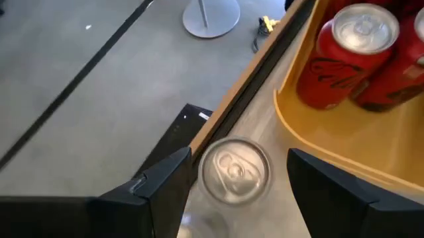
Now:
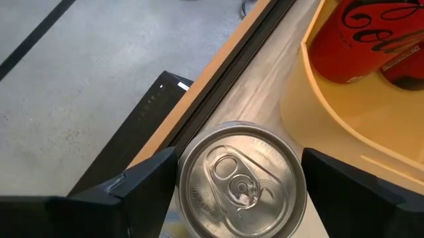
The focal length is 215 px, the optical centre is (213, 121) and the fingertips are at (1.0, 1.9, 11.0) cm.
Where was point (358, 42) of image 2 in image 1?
[321, 81]
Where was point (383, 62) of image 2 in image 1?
[346, 94]
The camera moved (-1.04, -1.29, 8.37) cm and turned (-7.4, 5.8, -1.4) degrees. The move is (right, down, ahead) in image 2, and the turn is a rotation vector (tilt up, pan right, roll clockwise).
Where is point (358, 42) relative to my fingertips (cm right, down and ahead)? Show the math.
In image 1: (321, 81)
Lens distortion: small
Corrected for the turn = (321, 81) rotated by (7.4, -5.8, 1.4) degrees = (299, 56)
Parallax in x = 299 - 358 = -59 px
Pixels from centre = 299 - 213 = 86 px
Depth = (focal length * move right - pixels from centre * move ahead) / parallax = (215 * (-1.04) - 86 * 8.37) / (-59) = (-223.6 - 719.82) / (-59) = -943.42 / (-59) = 16.0 cm
Right of the camera = (x - centre x) * depth / focal length = (358 - 213) * 16.0 / 215 = 10.8 cm
Down from the camera = (y - centre y) * depth / focal length = (42 - 121) * 16.0 / 215 = -5.9 cm
Offset = (right, down, depth) - fingertips = (10.8, -5.9, 16.0) - (1.0, 1.9, 11.0) = (9.8, -7.8, 5.0) cm
Would the fingertips close on that exact spot? no
